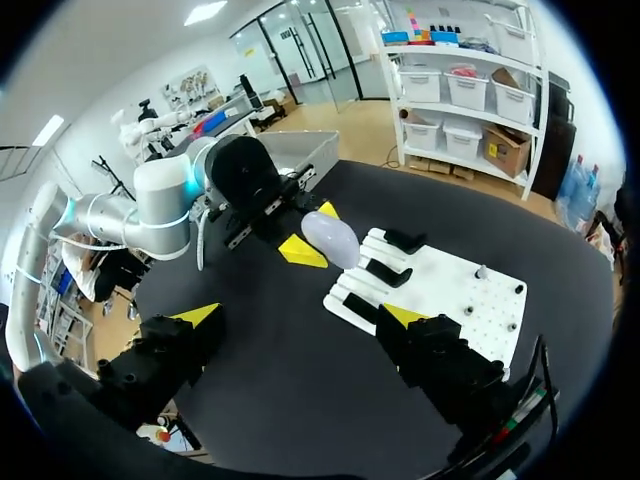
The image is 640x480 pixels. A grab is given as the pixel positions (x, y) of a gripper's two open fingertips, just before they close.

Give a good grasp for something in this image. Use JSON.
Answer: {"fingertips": [[381, 289], [394, 266]]}

